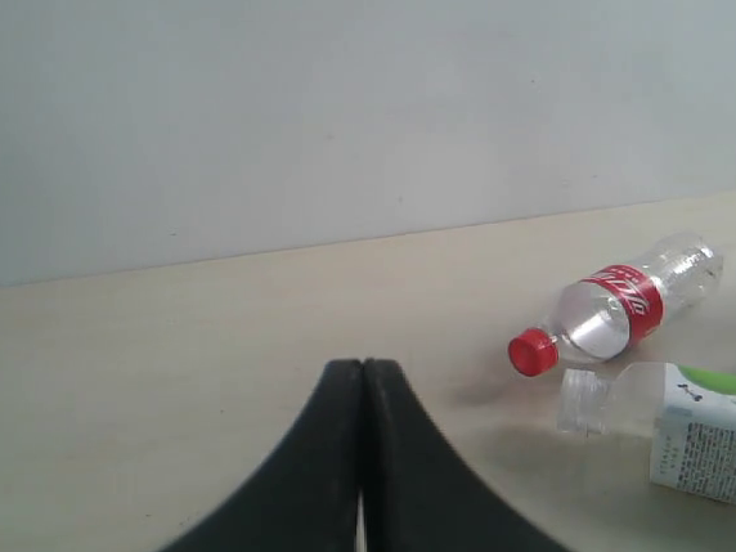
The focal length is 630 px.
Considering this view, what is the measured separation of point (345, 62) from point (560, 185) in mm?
305

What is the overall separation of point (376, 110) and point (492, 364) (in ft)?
0.975

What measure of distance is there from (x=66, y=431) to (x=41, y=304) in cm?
21.5

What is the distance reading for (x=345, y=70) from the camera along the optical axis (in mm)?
622

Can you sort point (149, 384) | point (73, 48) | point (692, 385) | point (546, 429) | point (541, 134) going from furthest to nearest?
point (541, 134)
point (73, 48)
point (149, 384)
point (546, 429)
point (692, 385)

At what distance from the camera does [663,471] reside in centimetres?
37.6

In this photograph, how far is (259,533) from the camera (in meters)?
0.066

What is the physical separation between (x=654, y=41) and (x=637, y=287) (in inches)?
13.72

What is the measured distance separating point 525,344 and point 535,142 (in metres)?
0.350

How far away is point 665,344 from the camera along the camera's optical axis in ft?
1.712

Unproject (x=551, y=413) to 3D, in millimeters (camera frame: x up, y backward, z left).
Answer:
(-95, -450, -127)

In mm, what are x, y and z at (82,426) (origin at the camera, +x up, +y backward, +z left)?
(-106, -458, 202)

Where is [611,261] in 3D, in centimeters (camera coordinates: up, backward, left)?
(1.5, -65.9, -25.1)

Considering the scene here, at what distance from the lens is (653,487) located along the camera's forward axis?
388 millimetres

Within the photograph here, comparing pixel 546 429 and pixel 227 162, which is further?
pixel 227 162

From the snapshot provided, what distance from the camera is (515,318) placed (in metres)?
0.563

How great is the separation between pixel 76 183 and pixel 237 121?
0.169 meters

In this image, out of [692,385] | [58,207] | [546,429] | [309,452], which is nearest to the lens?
[309,452]

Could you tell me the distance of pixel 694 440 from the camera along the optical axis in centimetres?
35.5

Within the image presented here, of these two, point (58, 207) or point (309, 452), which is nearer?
point (309, 452)

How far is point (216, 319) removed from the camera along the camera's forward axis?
580 millimetres

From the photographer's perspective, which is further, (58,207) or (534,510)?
(58,207)

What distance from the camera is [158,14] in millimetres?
559
